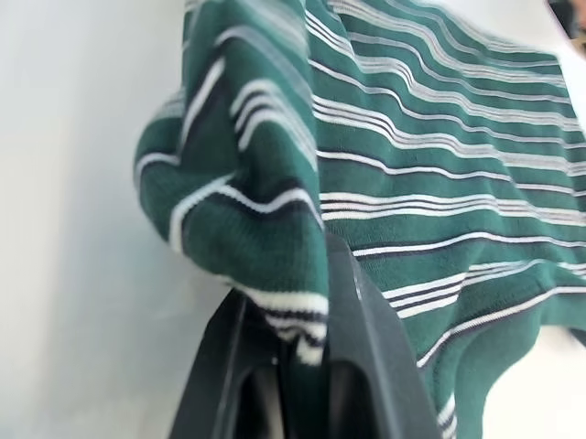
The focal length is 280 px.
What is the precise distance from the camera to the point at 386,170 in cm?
13.0

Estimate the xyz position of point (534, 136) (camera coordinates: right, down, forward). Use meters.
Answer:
(0.196, -0.078, 0.225)

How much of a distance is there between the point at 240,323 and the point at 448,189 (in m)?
0.134

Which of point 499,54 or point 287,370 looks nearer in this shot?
point 287,370

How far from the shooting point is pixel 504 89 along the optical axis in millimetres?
233

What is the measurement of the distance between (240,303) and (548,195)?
254 mm

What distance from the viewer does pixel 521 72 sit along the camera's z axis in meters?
0.245

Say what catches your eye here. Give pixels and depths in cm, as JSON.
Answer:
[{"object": "striped fabric", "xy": [274, 238], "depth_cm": 5.8}]

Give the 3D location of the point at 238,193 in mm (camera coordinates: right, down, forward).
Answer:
(-12, -9, 61)

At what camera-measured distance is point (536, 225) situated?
17.9cm

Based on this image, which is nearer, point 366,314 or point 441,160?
point 366,314

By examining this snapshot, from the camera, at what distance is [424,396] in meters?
0.051

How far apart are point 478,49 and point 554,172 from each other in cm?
11.9

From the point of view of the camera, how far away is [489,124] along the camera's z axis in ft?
0.683

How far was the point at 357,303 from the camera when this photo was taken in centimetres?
5.9

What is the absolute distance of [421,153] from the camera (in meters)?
0.150

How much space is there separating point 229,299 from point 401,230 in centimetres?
8.5
